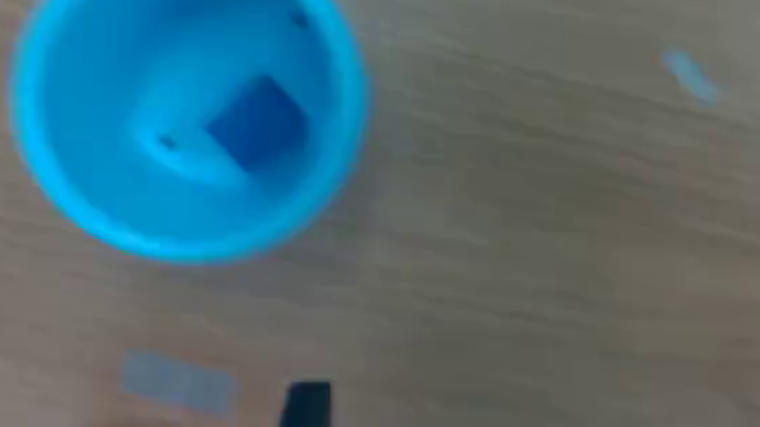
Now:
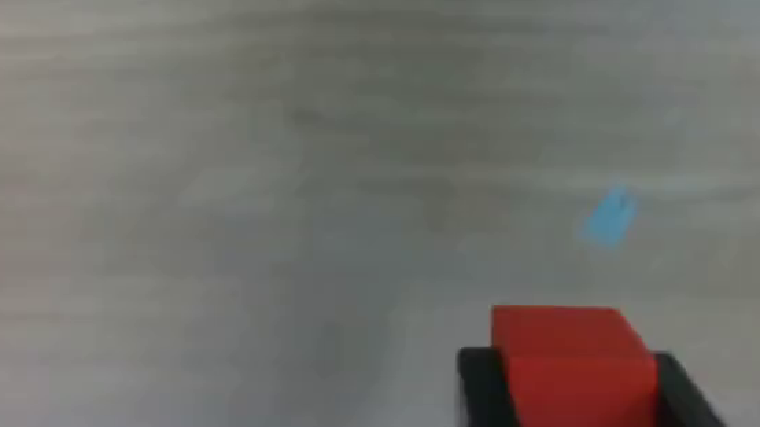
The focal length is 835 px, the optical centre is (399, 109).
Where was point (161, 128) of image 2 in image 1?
[659, 394]
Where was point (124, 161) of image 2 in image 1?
[629, 409]
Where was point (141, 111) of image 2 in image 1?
[650, 382]
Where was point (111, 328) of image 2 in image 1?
out of view
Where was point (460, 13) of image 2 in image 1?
out of view
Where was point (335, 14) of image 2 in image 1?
out of view
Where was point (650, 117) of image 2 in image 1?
out of view
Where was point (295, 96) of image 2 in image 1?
[749, 391]
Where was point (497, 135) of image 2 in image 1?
out of view
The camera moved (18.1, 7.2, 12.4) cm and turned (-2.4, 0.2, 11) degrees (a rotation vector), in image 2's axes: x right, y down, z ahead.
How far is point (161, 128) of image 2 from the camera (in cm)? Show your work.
Same point in image 1: (659, 394)
Lens distortion: small
Corrected for the turn = (659, 394) rotated by (2.4, -0.2, -11) degrees = (698, 302)
Parallax in x = 698 - 161 = 537 px
Pixels from centre = 698 - 399 = 299 px
Depth = (focal length × move right - pixels from centre × move ahead) / parallax = (835 × 18.1 - 299 × 12.4) / 537 = (15113.5 - 3707.6) / 537 = 11405.9 / 537 = 21.2 cm
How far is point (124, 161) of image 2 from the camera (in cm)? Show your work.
Same point in image 1: (629, 409)
Lens distortion: small
Corrected for the turn = (629, 409) rotated by (2.4, -0.2, -11) degrees = (672, 322)
Parallax in x = 672 - 124 = 548 px
Pixels from centre = 672 - 399 = 273 px
Depth = (focal length × move right - pixels from centre × move ahead) / parallax = (835 × 18.1 - 273 × 12.4) / 548 = (15113.5 - 3385.2) / 548 = 11728.3 / 548 = 21.4 cm
